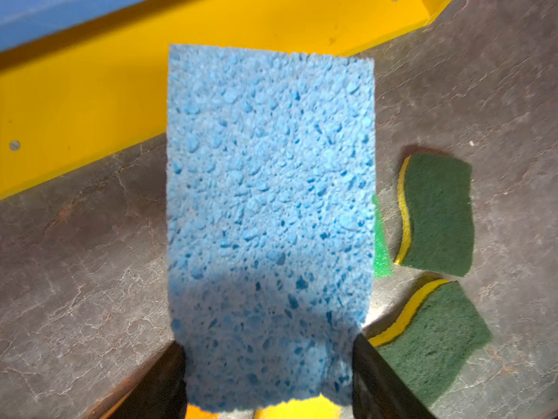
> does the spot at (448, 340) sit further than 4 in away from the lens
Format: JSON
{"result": true}
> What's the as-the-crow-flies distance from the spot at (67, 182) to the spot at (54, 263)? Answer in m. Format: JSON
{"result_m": 0.076}
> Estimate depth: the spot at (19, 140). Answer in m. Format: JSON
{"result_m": 0.220}
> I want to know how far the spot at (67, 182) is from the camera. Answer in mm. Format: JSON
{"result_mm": 233}
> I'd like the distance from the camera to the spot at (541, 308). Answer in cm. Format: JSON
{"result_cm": 27.3}
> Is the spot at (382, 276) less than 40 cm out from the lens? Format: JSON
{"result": true}
